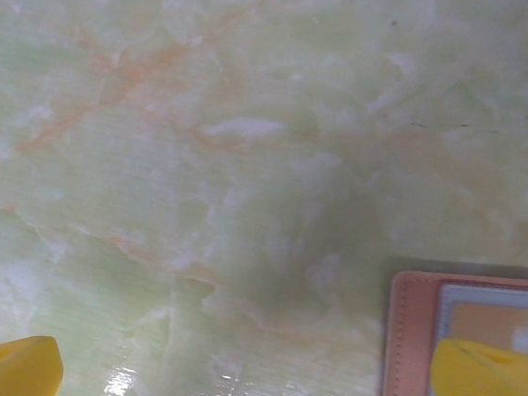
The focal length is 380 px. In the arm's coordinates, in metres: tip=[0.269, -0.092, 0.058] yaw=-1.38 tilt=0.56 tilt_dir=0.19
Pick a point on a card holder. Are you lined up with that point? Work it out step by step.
Card holder: pixel (412, 350)
Where the gripper would land: (244, 302)
Offset right in the picture ≈ 0.063 m
Offset up in the picture ≈ -0.017 m
Picture right, in the arm's axes = (cos(yaw), sin(yaw)) = (cos(-1.38), sin(-1.38)) = (0.190, -0.982)
Picture up, in the arm's axes = (-sin(yaw), cos(yaw)) = (0.982, 0.190)
Move = offset right × picture right + offset up × picture up = 0.063 × (0.190, -0.982) + (-0.017) × (0.982, 0.190) = (-0.005, -0.065) m
New position = tip + move = (0.269, -0.092) + (-0.005, -0.065) = (0.264, -0.157) m
Length of the move = √((-0.005)² + (-0.065)²) = 0.065 m
Lined up (within 0.02 m)? 0.065 ≥ 0.02, so no
